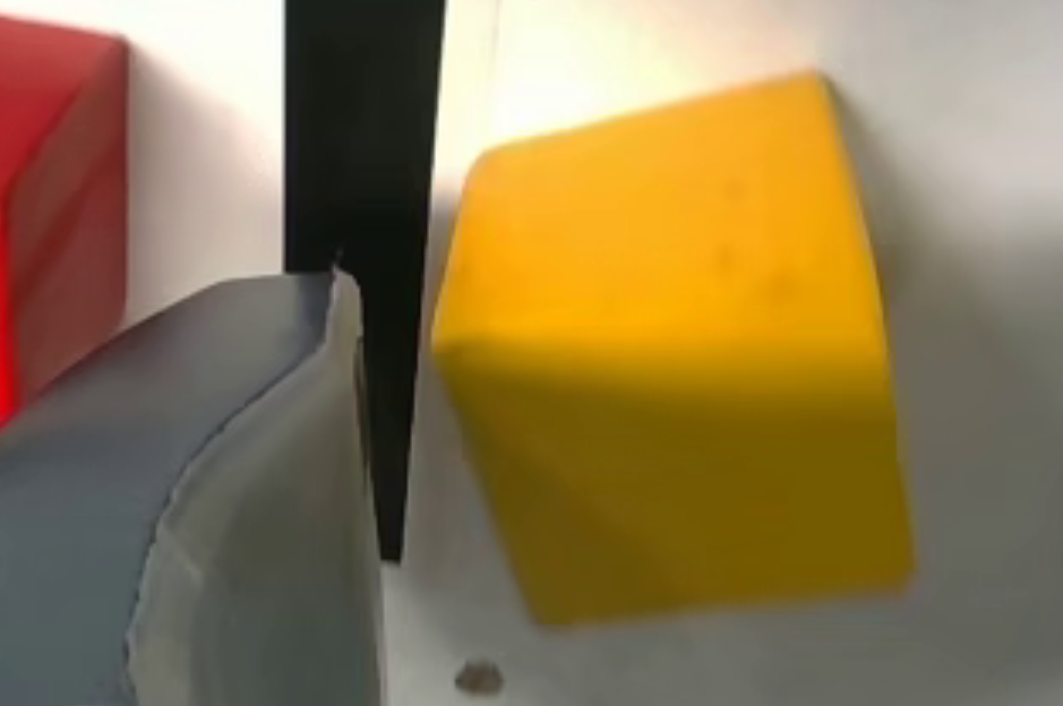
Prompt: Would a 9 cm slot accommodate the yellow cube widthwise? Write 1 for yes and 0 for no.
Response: 1

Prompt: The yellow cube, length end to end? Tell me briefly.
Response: At its longest, the yellow cube measures roughly 5 cm.

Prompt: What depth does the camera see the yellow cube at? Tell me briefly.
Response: Seen from the camera, the yellow cube lies at a depth of 12 cm.

